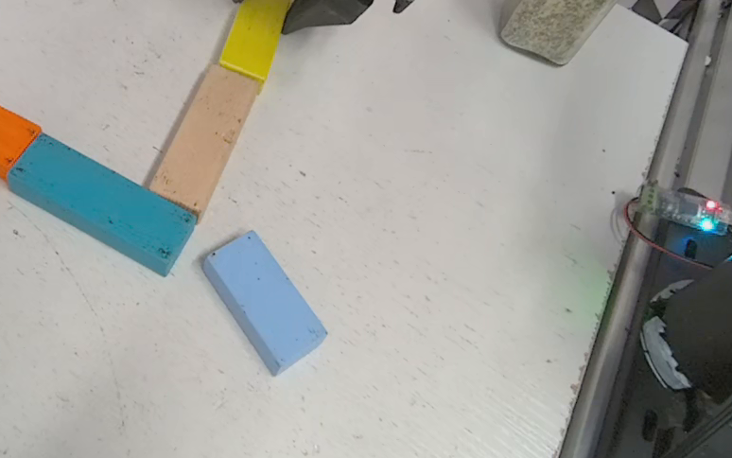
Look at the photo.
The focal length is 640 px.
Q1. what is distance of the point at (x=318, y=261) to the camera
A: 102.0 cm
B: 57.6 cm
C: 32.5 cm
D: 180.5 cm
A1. C

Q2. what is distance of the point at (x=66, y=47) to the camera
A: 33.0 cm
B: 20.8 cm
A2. A

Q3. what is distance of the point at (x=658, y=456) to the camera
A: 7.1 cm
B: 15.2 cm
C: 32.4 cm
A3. C

